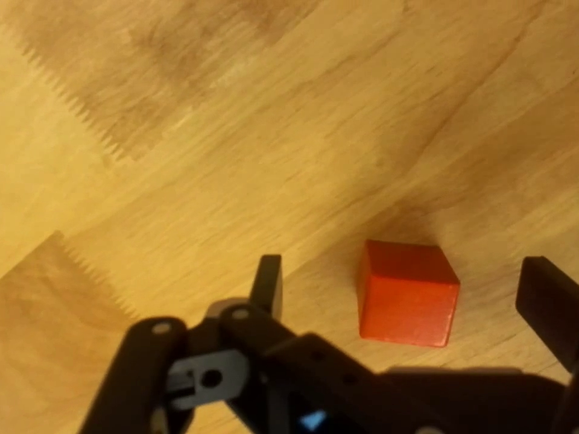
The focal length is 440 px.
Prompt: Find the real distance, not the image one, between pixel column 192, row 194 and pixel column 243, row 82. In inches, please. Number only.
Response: 2.0

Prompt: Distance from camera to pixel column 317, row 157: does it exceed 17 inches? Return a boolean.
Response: False

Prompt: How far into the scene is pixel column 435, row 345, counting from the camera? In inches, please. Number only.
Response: 6.4

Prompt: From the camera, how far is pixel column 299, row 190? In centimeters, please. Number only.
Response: 18.4

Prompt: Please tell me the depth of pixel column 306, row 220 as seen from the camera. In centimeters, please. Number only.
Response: 18.8

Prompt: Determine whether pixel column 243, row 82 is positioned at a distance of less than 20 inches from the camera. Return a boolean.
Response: True

